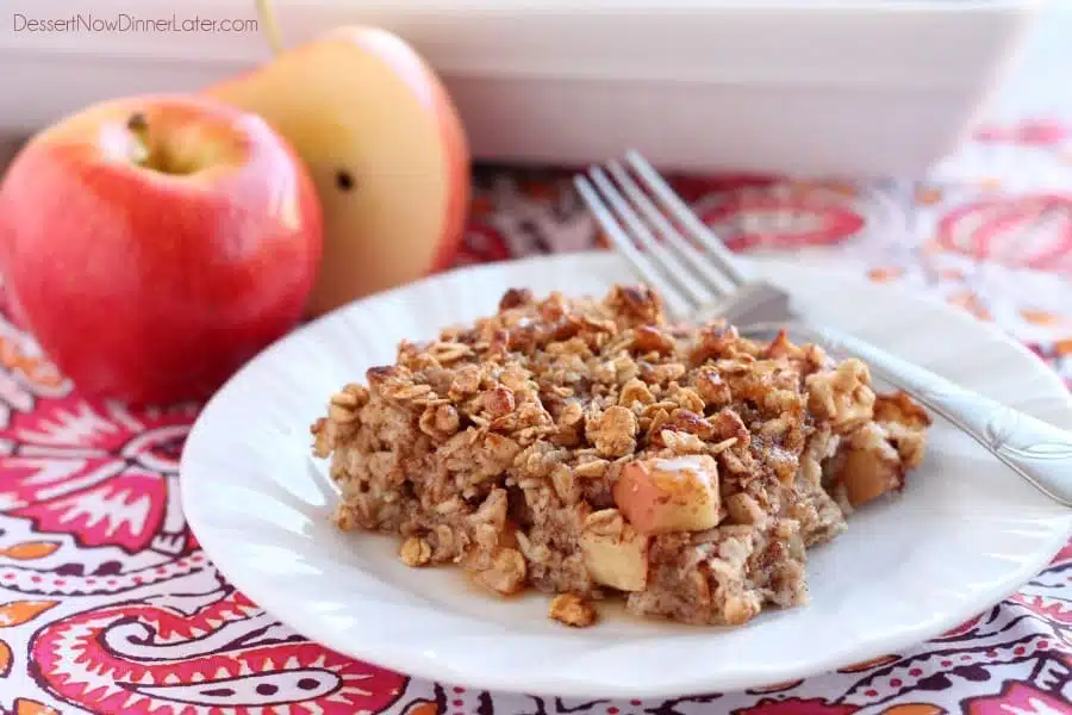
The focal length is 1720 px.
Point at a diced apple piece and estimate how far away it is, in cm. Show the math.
Location: (670, 493)
Opposite edges: (615, 497), (717, 491)
Size in pixels = sqrt((717 - 615)**2 + (497 - 491)**2) = 102 px
True size ~ 1.6 cm
Depth = focal length * true size / size in pixels = 1720 * 1.6 / 102 = 27.0 cm
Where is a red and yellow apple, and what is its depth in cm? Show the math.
Location: (367, 155)
Opposite edges: (322, 36), (417, 277)
Size in pixels = sqrt((417 - 322)**2 + (277 - 36)**2) = 259 px
True size ~ 5.7 cm
Depth = focal length * true size / size in pixels = 1720 * 5.7 / 259 = 37.9 cm
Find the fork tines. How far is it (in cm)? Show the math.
Location: (659, 234)
Opposite edges: (594, 166), (718, 297)
Size in pixels = sqrt((718 - 594)**2 + (297 - 166)**2) = 180 px
True size ~ 3.8 cm
Depth = focal length * true size / size in pixels = 1720 * 3.8 / 180 = 36.3 cm
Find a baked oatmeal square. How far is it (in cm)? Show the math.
Location: (617, 458)
Opposite edges: (317, 443), (912, 467)
Size in pixels = sqrt((912 - 317)**2 + (467 - 443)**2) = 595 px
True size ~ 9.7 cm
Depth = focal length * true size / size in pixels = 1720 * 9.7 / 595 = 28.0 cm
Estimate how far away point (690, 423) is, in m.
0.27
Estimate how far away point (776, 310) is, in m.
0.34
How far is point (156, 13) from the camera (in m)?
0.38
